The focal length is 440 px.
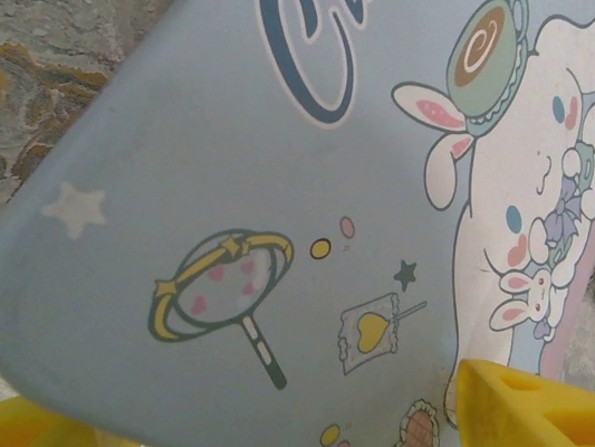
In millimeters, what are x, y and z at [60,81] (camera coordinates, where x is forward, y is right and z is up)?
(111, -61, 37)

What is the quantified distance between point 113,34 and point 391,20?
0.080 m

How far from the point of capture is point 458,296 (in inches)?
3.67

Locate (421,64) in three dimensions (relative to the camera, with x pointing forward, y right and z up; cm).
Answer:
(8.2, 2.3, 3.0)

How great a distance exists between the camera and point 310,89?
0.069 meters

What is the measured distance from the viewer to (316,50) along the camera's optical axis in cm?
6.9

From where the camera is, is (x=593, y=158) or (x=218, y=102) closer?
(x=218, y=102)

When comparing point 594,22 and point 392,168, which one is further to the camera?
point 594,22

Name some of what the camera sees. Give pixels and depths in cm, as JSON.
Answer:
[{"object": "printed lid", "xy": [295, 179], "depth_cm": 6.8}]

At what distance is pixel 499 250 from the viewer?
0.101 m

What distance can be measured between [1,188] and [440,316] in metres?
0.106

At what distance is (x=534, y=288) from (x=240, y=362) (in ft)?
0.269

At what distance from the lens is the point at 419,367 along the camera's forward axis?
0.288 ft

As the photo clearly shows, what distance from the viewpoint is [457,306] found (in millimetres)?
93

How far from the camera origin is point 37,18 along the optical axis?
0.107 m

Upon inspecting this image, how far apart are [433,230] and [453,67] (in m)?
0.033

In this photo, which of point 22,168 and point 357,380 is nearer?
point 357,380

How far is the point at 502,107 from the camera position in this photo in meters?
0.098
